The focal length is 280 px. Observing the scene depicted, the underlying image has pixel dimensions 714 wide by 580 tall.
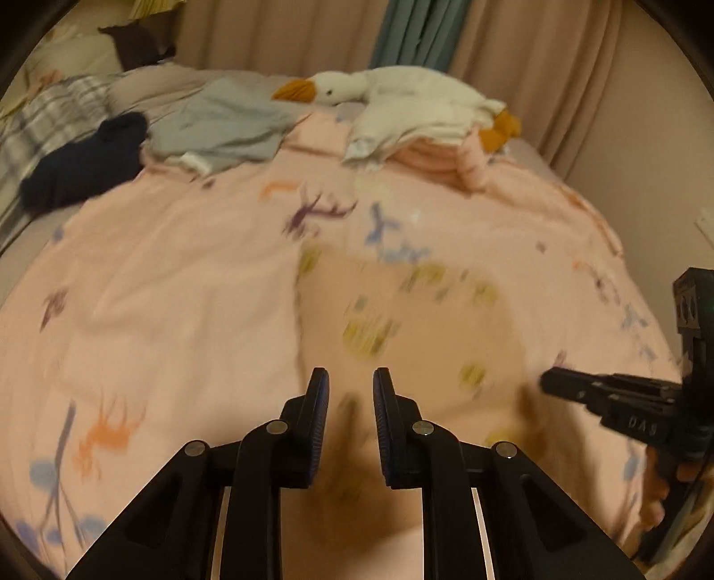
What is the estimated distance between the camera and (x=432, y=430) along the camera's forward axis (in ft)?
0.25

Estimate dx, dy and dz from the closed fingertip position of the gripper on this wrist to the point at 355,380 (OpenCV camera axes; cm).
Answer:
(0.0, 1.5, 5.0)

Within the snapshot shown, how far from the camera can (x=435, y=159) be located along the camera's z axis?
1.570ft

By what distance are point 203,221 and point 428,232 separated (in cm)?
30.0

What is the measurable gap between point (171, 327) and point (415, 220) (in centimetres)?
34.2

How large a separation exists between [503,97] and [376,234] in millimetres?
1323

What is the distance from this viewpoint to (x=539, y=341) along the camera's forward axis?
277 mm

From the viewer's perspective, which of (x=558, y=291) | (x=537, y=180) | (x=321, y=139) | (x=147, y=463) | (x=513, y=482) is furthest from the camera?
(x=537, y=180)

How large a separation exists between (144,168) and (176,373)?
436 mm

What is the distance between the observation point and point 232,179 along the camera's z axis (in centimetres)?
36.9

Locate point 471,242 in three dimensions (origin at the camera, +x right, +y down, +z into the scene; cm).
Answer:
(17.4, -9.7, 38.4)

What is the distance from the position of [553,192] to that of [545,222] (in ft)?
0.45

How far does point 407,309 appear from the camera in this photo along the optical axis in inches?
8.99

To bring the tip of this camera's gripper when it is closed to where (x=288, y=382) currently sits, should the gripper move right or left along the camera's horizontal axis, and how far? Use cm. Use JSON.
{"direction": "left", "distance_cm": 4.9}

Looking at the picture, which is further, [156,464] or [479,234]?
[479,234]

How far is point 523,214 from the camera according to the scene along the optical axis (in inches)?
21.11

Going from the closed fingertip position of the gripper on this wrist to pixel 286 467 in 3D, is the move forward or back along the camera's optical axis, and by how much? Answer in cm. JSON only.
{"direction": "back", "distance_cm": 6.3}

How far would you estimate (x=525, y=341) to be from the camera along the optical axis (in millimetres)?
270

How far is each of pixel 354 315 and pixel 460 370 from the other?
9.3cm

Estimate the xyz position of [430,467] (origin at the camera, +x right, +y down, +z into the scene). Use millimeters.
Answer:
(19, 41, 60)

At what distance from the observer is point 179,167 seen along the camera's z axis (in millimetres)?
353

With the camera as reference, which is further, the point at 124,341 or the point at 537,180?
the point at 537,180

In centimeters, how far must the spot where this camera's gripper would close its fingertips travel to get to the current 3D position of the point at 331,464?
6.9

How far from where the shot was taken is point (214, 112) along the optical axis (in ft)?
1.31

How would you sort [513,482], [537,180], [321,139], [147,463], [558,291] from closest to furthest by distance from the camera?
[513,482] < [147,463] < [558,291] < [321,139] < [537,180]

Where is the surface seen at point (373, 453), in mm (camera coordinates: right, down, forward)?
(11, 94, 159)
